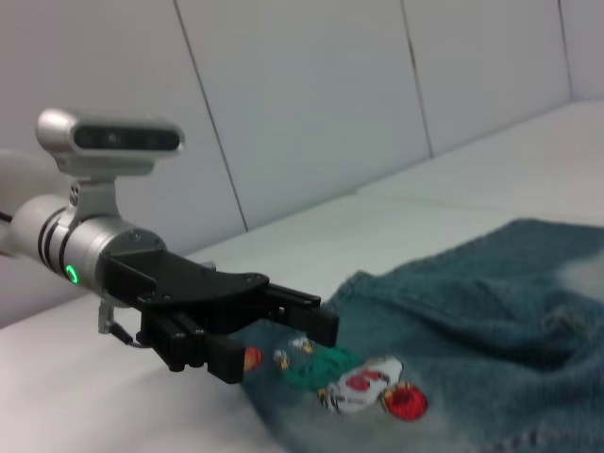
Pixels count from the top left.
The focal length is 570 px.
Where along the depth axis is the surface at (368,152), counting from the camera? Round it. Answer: Roughly 103 centimetres.
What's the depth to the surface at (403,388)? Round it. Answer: Roughly 37 centimetres.
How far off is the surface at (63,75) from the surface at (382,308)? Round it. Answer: Roughly 60 centimetres.
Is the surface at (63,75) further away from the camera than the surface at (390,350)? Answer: Yep.
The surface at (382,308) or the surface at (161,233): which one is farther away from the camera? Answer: The surface at (161,233).
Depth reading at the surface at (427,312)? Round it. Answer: Roughly 42 centimetres.
